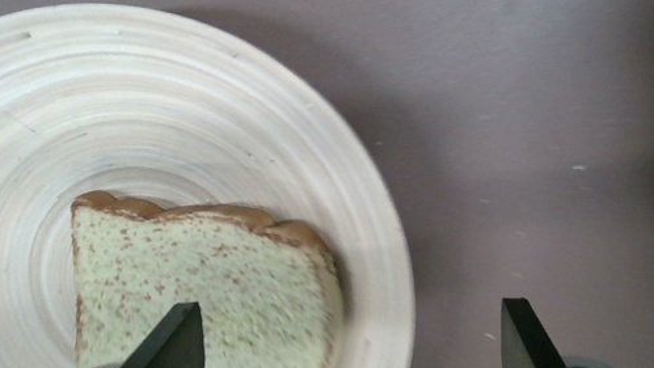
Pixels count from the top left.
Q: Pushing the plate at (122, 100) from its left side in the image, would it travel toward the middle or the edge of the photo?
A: the middle
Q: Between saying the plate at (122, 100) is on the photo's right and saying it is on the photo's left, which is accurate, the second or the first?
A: the second
